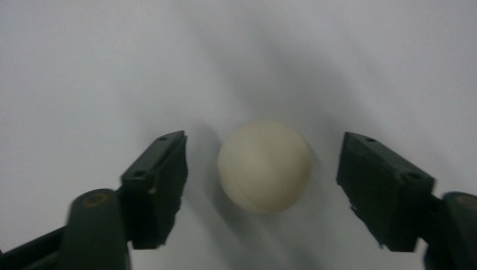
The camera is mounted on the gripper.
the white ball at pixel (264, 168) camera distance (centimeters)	9.6
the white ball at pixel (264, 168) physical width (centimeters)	4.0
